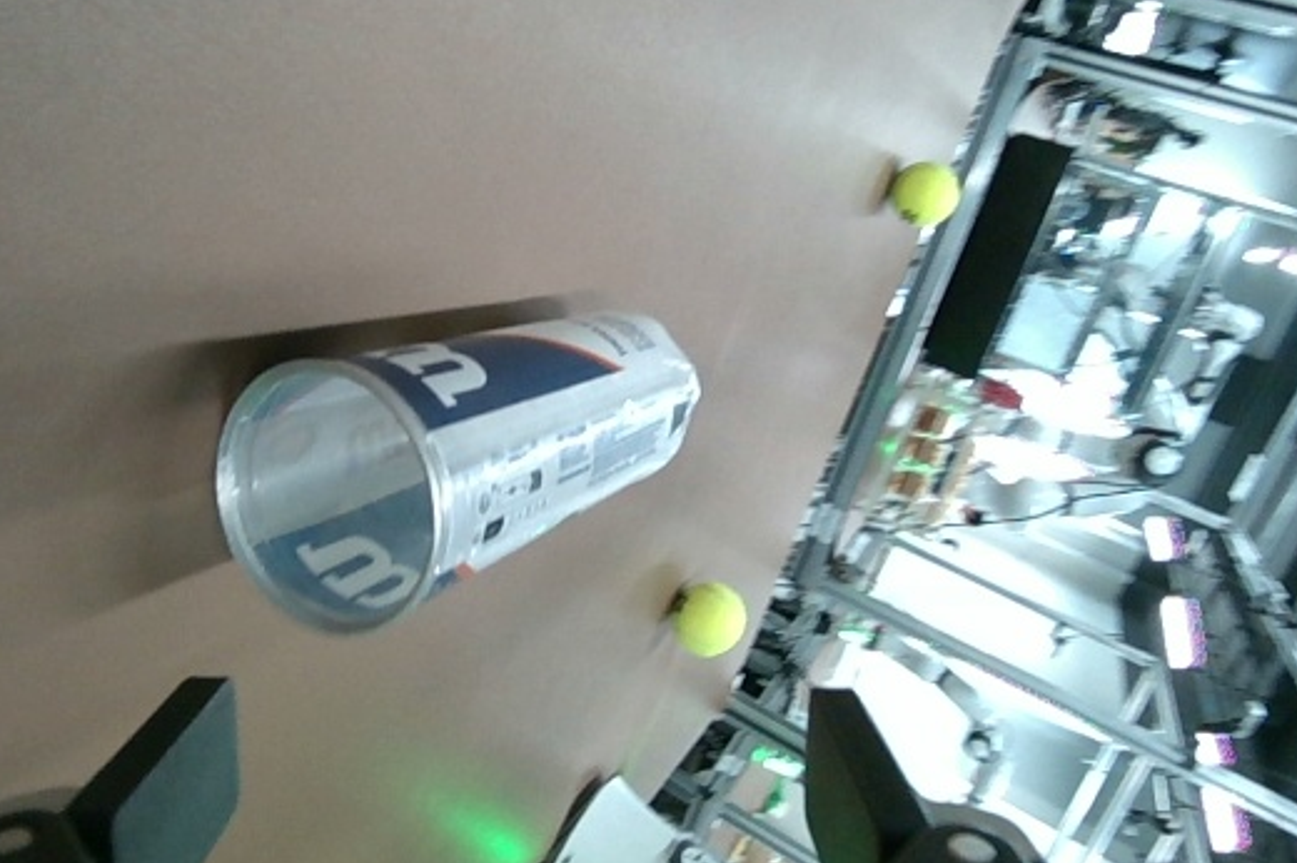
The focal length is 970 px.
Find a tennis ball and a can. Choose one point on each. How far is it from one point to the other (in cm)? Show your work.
Tennis ball: pixel (929, 188), depth ≈ 97.6 cm
Can: pixel (462, 470), depth ≈ 26.2 cm
Gap across the image ≈ 43.8 cm
Depth gap = 97.6 - 26.2 = 71.4 cm
Straight-line distance = √(gap across the image² + depth gap²) = √(43.8² + 71.4²) = 83.8 cm
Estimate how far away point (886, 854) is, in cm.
11.4
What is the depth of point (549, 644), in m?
0.620
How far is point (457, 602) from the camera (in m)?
0.464
